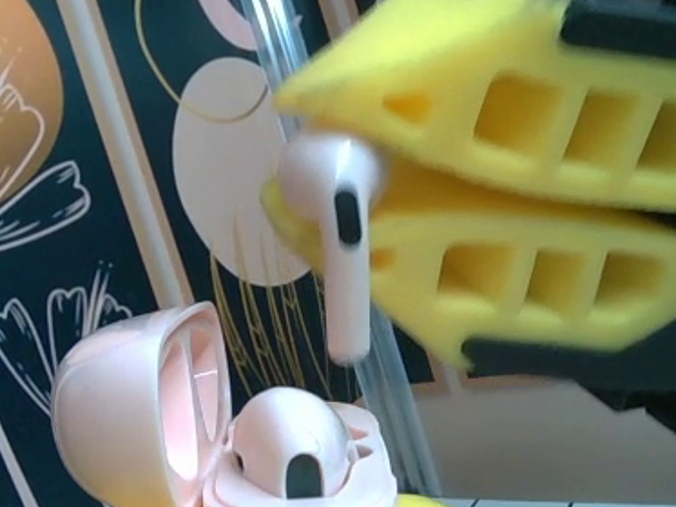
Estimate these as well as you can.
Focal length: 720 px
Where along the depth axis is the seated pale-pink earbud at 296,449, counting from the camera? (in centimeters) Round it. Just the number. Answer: 7
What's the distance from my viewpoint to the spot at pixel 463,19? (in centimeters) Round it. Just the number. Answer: 10
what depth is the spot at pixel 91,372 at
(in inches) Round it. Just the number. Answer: 3
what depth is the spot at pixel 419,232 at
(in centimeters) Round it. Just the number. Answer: 10
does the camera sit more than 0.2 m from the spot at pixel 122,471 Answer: No
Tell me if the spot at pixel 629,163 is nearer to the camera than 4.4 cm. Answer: No
